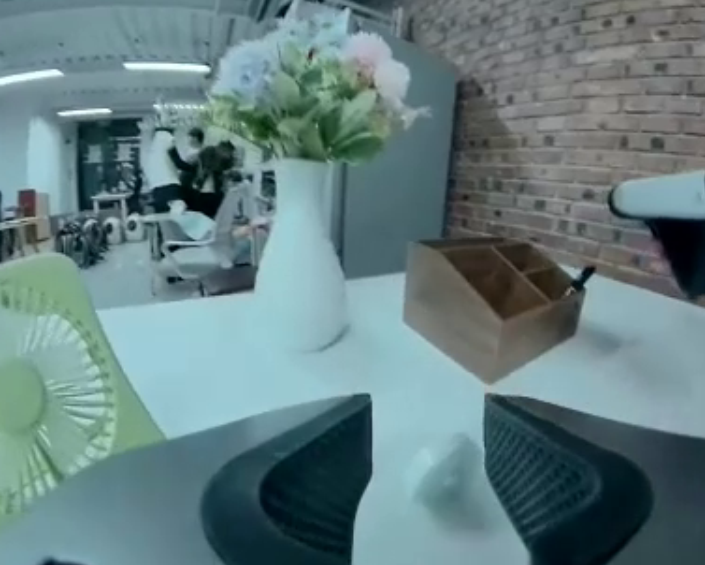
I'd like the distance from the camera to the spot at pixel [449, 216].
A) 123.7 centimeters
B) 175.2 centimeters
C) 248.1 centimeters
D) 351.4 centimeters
A
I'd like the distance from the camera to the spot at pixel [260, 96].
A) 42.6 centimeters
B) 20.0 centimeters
B
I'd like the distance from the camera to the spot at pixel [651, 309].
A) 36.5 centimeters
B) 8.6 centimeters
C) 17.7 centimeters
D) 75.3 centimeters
A
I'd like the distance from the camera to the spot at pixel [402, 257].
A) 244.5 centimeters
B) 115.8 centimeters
B
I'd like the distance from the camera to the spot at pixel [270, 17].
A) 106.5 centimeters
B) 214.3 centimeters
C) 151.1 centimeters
B
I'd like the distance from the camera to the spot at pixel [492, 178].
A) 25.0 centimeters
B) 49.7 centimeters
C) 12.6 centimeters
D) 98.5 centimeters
D
